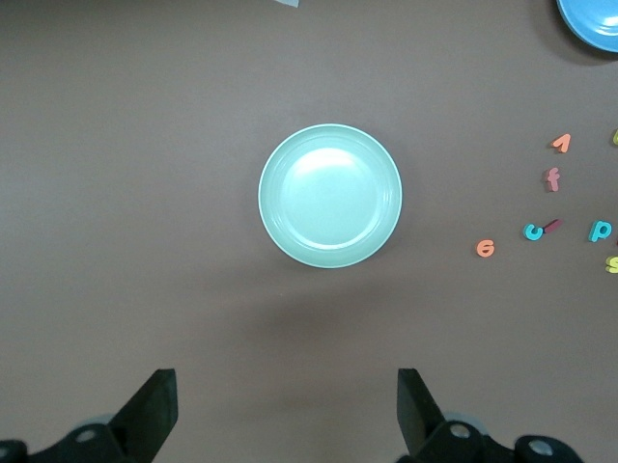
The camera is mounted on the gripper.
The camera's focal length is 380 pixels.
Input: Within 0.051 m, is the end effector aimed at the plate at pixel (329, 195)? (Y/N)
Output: N
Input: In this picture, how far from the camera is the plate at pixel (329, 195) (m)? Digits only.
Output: 0.529
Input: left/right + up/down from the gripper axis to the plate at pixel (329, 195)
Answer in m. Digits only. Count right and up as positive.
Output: [0.035, 0.087]
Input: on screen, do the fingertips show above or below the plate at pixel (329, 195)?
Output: below
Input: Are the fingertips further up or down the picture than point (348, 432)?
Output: up
